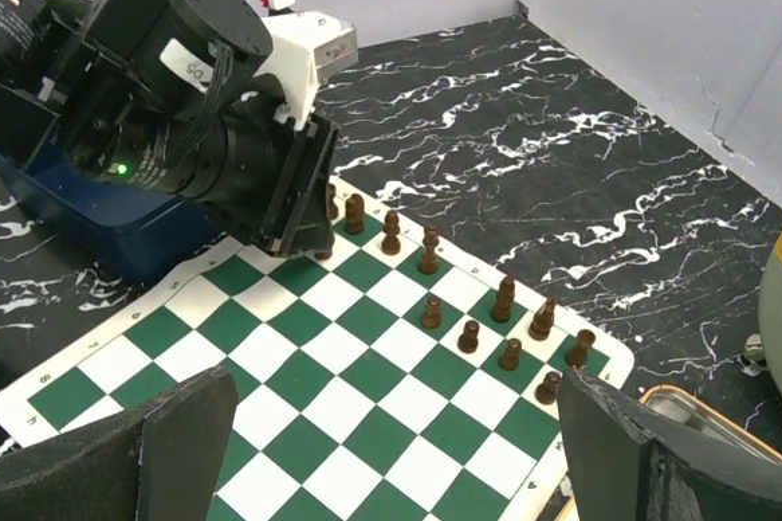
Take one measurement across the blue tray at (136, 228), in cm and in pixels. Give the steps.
Physical span ≈ 17.5 cm
Edge pixels: (1, 176), (194, 256)
Apparent span = sqrt((194 - 1)^2 + (256 - 176)^2) = 209 px
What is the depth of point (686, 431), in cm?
9.9
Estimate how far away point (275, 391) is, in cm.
40.9
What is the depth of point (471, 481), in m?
0.379
